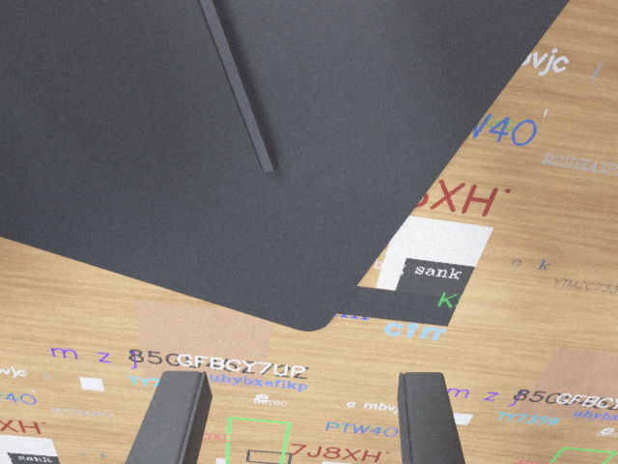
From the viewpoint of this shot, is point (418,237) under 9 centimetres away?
No

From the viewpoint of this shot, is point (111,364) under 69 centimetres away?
Yes

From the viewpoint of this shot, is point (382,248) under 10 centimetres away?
No

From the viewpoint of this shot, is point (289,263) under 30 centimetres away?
Yes

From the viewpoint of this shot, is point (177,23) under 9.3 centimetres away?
No

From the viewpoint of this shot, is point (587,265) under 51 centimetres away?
Yes

